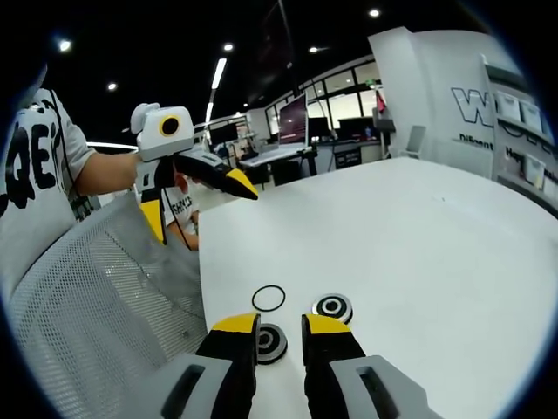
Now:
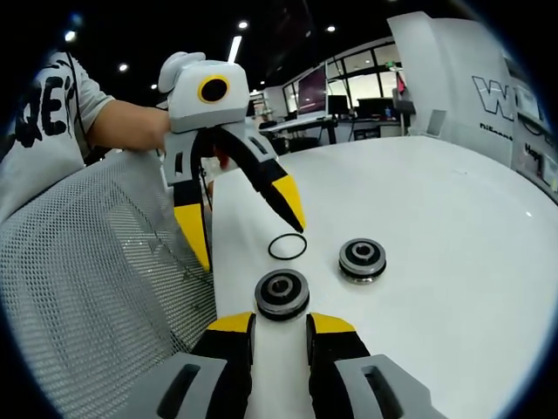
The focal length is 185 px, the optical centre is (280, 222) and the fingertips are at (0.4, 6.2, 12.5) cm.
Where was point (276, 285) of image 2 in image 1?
[260, 338]
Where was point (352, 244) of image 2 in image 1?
[322, 300]
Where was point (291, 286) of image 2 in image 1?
[272, 339]
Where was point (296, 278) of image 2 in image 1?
[276, 332]
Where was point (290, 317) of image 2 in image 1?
[272, 362]
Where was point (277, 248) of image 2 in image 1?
[259, 300]
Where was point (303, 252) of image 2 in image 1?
[282, 304]
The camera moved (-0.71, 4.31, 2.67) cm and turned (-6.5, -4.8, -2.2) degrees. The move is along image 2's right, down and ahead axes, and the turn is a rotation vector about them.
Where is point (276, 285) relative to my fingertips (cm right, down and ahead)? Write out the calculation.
Match in image 1: (260, 338)
Lens distortion: too large to triangulate
Estimated depth: about 13.9 cm
Right of the camera = (x - centre x) * depth / focal length = (276 - 280) * 13.9 / 185 = -0.3 cm
Down from the camera = (y - centre y) * depth / focal length = (285 - 222) * 13.9 / 185 = 4.7 cm
From the fingertips = (right, down, depth) - fingertips = (-0.3, 4.7, 13.9) - (0.4, 6.2, 12.5) = (-0.7, -1.5, 1.4) cm
Is that point where the fingertips would close? maybe
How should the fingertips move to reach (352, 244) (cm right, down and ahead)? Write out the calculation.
Match in image 1: (322, 300)
Lens distortion: too large to triangulate
Estimated depth: about 15.9 cm
Right of the camera: about 6.5 cm
Down from the camera: about 2.0 cm
From the fingertips = (right, down, depth) - fingertips = (6.5, 2.0, 15.9) - (0.4, 6.2, 12.5) = (6.1, -4.2, 3.4) cm
Is that point where the fingertips would close? no
